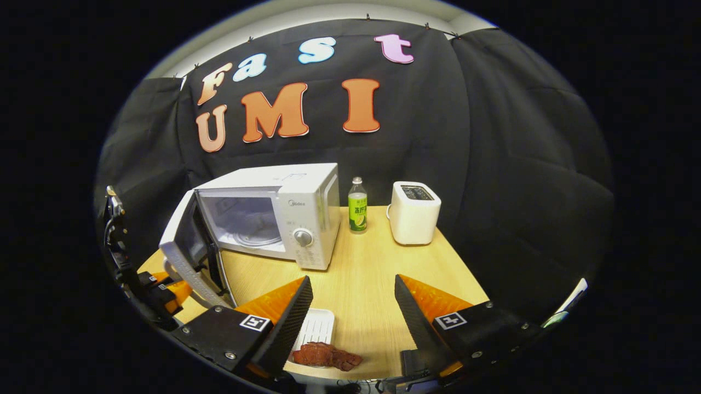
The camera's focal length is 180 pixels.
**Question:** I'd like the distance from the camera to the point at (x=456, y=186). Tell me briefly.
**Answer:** 765 mm.

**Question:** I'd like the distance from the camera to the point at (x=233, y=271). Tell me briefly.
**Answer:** 396 mm or so.

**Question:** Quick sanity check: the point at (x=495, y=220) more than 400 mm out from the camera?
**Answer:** Yes

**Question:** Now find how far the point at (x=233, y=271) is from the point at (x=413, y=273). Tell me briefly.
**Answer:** Approximately 509 mm.

